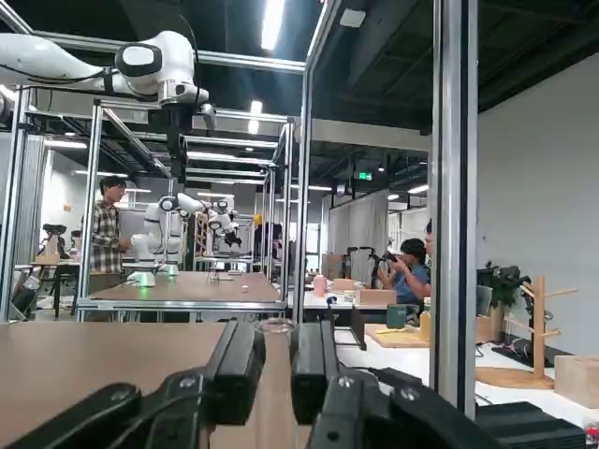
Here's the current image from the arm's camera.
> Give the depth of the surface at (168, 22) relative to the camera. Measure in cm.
~332 cm
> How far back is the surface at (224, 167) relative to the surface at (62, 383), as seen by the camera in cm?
~339 cm
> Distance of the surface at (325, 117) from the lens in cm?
~548 cm
